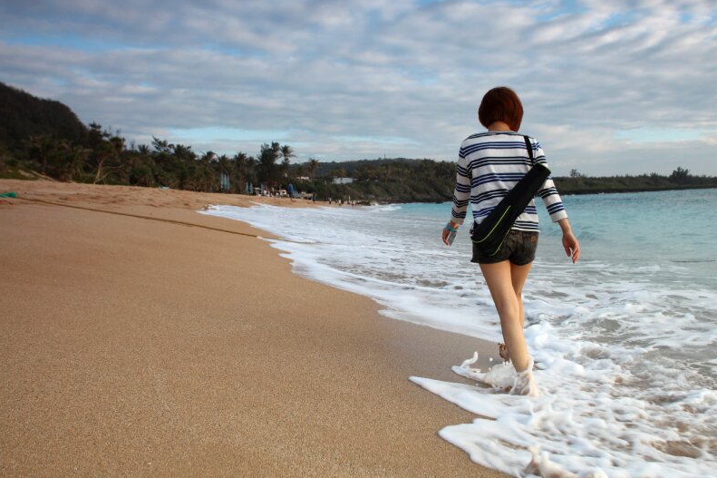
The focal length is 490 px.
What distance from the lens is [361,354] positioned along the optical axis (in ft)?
10.5

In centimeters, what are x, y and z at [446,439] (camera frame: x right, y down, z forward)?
(39, 88, 217)

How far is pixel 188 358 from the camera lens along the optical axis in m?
2.71

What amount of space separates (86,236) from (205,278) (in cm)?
219

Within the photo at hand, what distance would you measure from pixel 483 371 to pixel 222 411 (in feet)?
5.63

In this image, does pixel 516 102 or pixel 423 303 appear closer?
pixel 516 102

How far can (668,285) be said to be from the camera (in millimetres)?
6356

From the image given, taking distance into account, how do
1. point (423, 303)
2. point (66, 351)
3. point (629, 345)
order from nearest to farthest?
point (66, 351), point (629, 345), point (423, 303)

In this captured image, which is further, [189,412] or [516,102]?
[516,102]

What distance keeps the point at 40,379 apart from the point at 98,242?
381 centimetres

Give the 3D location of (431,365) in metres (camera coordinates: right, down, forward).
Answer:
(0.47, 0.81, 3.17)

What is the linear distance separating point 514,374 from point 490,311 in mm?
2057

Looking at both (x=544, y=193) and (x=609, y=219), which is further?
(x=609, y=219)

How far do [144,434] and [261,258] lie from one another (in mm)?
4990

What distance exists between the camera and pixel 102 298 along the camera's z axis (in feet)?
11.6

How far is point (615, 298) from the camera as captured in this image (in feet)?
18.2

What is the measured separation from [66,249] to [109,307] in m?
2.01

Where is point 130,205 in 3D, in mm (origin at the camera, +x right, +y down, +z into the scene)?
(-5774, -863, 12732)

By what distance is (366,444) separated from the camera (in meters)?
2.04

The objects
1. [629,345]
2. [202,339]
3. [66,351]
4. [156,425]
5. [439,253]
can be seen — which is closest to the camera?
[156,425]

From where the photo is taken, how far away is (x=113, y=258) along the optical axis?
194 inches

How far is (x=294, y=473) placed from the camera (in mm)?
1780

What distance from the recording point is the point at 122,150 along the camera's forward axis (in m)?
61.7
